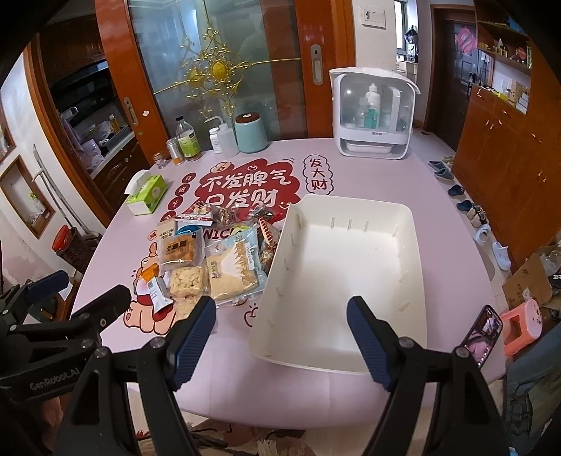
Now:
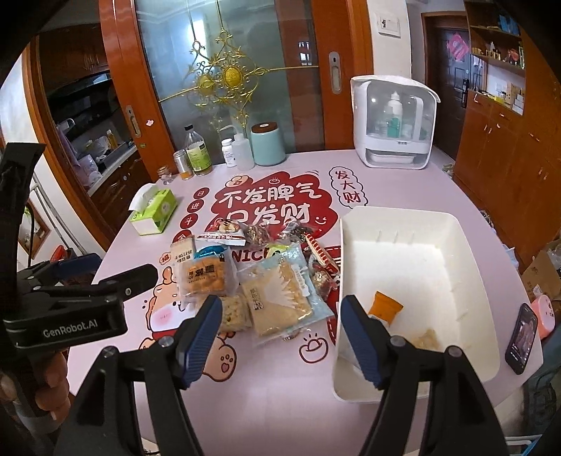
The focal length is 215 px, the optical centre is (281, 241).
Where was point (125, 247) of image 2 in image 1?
[121, 226]
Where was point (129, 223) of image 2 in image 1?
[125, 205]
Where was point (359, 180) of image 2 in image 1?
[331, 168]
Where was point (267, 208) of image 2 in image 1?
[241, 192]
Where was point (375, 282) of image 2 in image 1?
[321, 263]
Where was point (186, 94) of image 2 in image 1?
[178, 87]
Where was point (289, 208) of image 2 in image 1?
[260, 193]
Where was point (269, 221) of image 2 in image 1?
[239, 204]
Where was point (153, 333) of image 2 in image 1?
[138, 297]
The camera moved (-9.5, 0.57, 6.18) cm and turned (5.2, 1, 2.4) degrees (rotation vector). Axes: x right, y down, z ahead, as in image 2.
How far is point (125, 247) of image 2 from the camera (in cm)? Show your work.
In image 1: (121, 226)
Lens distortion: too large to triangulate
Depth by eye ≈ 52.4 cm
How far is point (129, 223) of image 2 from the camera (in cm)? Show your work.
In image 1: (125, 205)
Lens distortion: too large to triangulate
Depth by eye ≈ 60.9 cm
